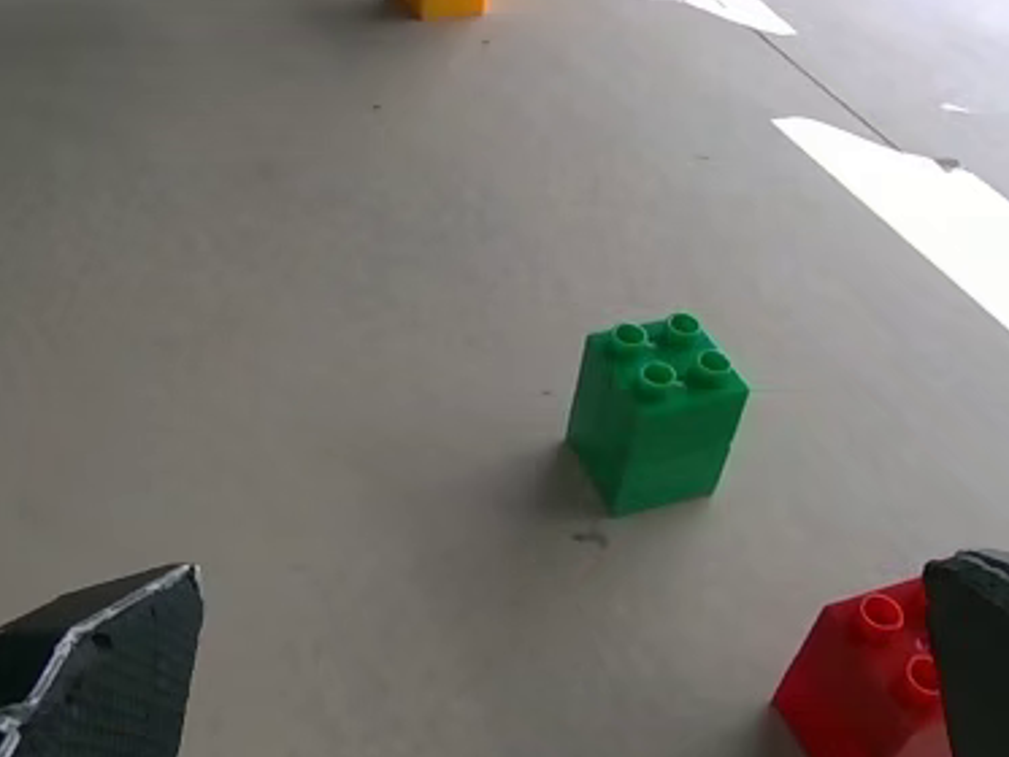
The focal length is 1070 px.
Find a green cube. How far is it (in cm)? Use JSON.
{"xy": [653, 409], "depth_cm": 25.1}
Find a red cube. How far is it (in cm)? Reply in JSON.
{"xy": [864, 693], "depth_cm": 20.7}
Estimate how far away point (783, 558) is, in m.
0.266
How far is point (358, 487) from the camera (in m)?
0.270
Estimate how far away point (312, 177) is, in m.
0.363
